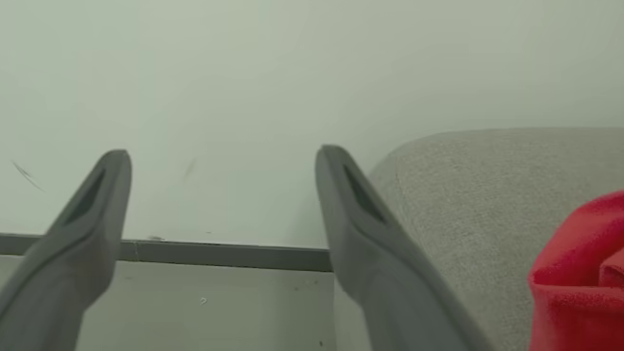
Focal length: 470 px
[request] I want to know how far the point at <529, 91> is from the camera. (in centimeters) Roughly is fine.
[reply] The point at <529, 91> sits about 57 centimeters away.
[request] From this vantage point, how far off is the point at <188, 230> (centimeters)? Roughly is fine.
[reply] The depth is 69 centimeters.
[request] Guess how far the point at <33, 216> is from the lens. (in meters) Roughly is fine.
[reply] 0.67 meters from the camera.
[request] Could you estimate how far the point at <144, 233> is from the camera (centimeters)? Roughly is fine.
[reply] 69 centimeters, roughly.
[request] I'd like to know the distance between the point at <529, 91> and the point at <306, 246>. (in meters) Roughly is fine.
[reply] Approximately 0.34 meters.
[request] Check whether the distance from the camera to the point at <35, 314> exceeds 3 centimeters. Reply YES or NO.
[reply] YES
